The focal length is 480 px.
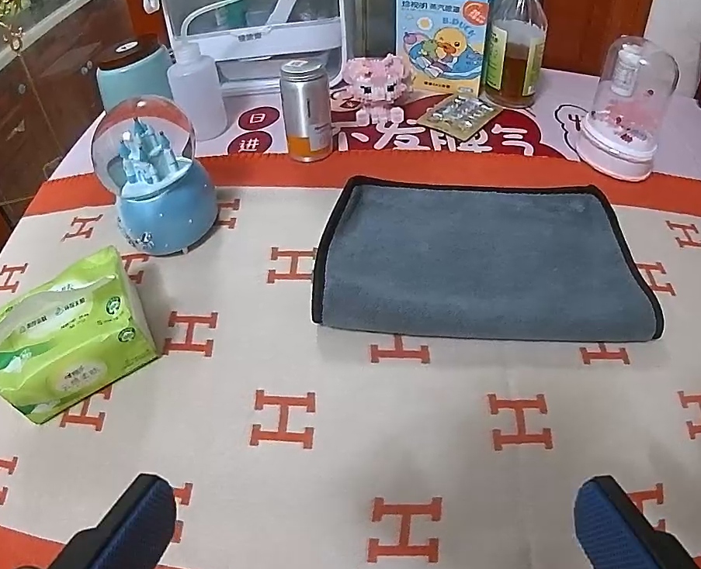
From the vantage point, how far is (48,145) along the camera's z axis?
1202 mm

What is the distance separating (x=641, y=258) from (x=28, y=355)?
0.563 metres

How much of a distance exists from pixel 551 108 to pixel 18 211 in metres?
1.308

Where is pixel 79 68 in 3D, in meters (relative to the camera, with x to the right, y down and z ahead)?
(-0.857, -0.715, 1.238)

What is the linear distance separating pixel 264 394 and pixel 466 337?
16.2 cm

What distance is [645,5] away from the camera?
0.597 metres

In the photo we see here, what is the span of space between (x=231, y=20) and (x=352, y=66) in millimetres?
203

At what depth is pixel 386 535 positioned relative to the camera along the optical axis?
27.7cm

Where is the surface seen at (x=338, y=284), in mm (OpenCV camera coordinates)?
(-9, 0, 372)

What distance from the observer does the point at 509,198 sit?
46.5 cm

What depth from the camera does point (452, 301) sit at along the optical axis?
1.216 feet

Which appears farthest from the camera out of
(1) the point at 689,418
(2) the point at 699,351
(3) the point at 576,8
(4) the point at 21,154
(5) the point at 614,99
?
(4) the point at 21,154

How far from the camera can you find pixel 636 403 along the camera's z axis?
32.4 cm

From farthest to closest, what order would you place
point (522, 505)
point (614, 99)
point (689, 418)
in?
point (614, 99) → point (689, 418) → point (522, 505)

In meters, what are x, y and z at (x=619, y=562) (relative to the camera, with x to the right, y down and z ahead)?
(0.057, 0.057, 0.076)

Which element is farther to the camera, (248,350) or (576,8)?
(576,8)

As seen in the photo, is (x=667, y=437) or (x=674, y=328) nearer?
(x=667, y=437)

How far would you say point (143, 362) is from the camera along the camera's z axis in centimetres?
36.4

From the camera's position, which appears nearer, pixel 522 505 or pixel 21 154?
pixel 522 505

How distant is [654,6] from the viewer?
0.596 metres

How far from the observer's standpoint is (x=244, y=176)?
523 millimetres

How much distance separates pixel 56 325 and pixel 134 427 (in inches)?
4.03

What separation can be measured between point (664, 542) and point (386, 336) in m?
0.310
